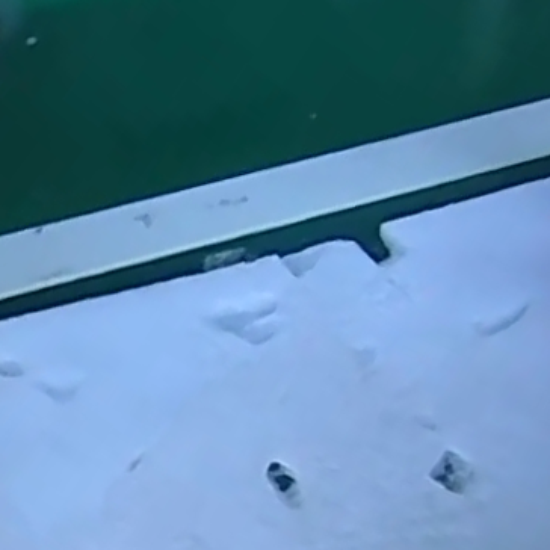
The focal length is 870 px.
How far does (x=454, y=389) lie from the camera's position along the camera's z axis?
16.03 inches

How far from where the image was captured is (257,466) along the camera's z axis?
392 mm

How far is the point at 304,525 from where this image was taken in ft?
1.236

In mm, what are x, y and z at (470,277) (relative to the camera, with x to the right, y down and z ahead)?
(101, 1, 443)

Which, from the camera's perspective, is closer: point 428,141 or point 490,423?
point 490,423

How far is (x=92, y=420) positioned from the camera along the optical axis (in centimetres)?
40.3

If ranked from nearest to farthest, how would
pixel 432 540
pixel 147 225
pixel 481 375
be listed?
pixel 432 540 < pixel 481 375 < pixel 147 225

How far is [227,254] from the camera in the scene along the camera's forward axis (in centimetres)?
46.6

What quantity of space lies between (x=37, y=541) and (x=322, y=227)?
0.208m

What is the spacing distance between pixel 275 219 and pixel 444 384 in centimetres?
13.3

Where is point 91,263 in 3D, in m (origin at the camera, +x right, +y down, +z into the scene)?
(-0.098, -0.006, 0.470)

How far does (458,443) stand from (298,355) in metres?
0.085

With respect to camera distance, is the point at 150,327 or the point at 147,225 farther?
the point at 147,225

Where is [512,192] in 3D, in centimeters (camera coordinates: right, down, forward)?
(12.9, -4.5, 46.4)

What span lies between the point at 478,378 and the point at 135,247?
0.194 meters

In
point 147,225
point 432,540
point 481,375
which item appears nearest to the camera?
point 432,540

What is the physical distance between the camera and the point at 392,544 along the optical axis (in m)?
0.370

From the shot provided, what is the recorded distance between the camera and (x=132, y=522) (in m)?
0.379

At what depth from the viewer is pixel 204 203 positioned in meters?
0.482

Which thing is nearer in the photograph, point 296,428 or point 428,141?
point 296,428

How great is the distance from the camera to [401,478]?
1.266 feet

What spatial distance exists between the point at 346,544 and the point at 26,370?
170 millimetres

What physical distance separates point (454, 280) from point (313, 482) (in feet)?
0.419
